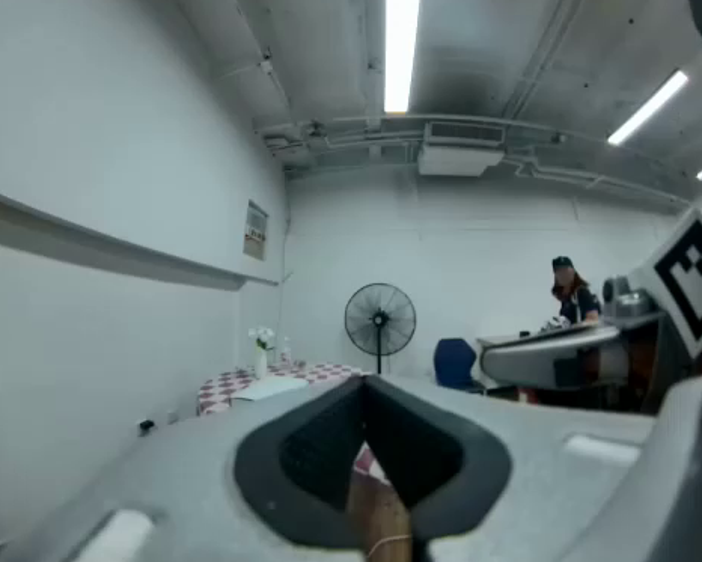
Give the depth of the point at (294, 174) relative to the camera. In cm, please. The depth is 288.2 cm.
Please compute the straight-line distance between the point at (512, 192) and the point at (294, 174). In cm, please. They're about 307.3 cm apart.
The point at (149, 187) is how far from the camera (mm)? I'd say 982 mm.
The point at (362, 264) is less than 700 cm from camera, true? yes
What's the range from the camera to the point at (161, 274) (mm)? About 1269 mm from the camera.
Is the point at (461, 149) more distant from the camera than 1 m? yes
